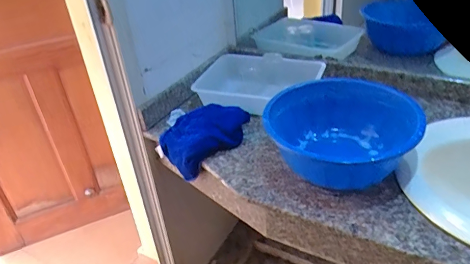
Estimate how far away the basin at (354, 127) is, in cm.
86.5
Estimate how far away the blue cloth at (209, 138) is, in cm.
99.1
